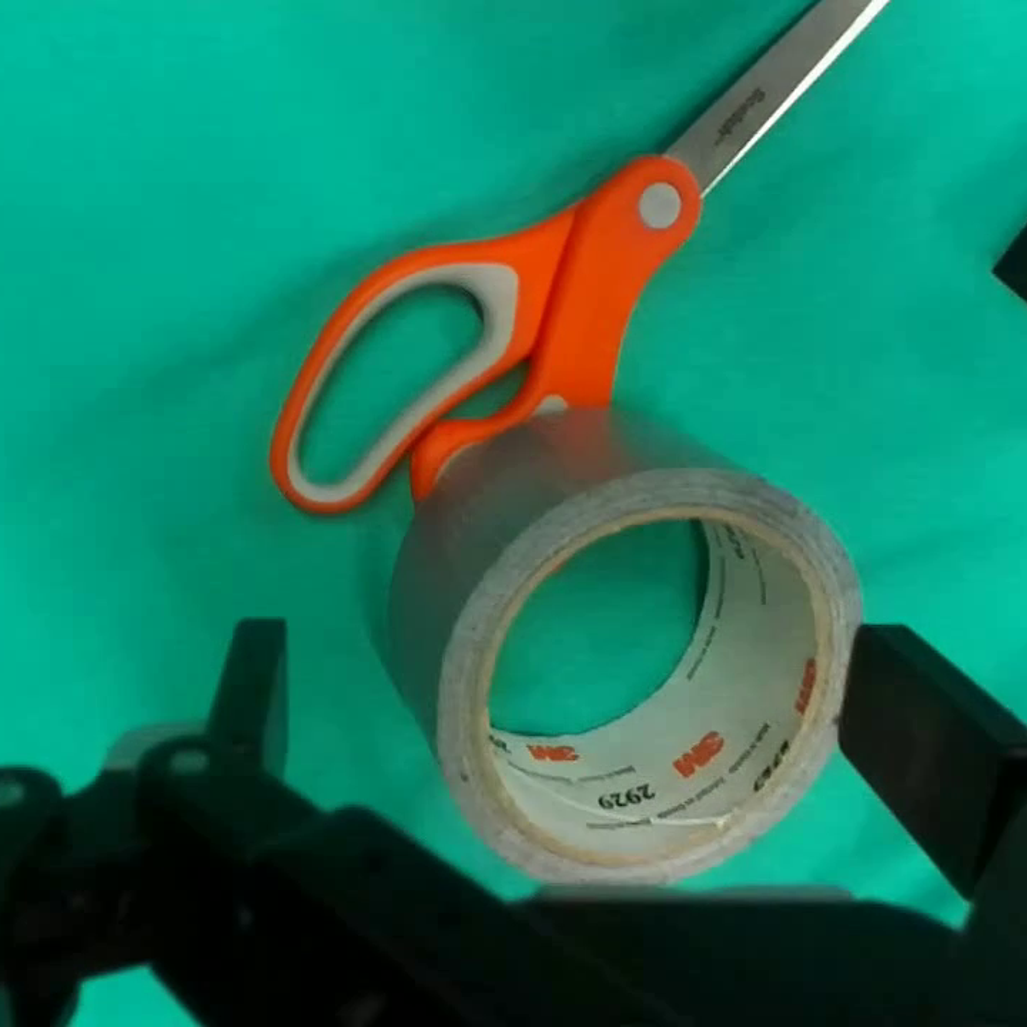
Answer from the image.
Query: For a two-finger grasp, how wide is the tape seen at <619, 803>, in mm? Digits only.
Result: 100
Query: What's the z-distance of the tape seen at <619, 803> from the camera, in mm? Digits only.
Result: 243
